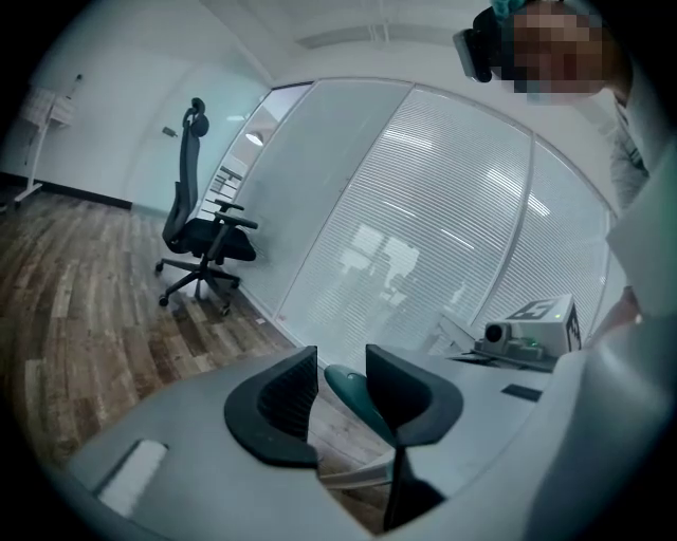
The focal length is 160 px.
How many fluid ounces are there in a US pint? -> There are 16 US fluid ounces in a US pint.
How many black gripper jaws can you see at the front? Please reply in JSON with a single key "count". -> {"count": 2}
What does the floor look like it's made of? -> Wood planks
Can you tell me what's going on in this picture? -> A fisheye view past two dark gripper jaws shows an office with glass partitions and blinds, a desk chair on the left, and a person with a blurred face leaning in at the upper right.
Quick check: how far is pixel (404, 285) from the black office chair at (201, 228) (cm)? A rough figure will do. Digits only. -> 130
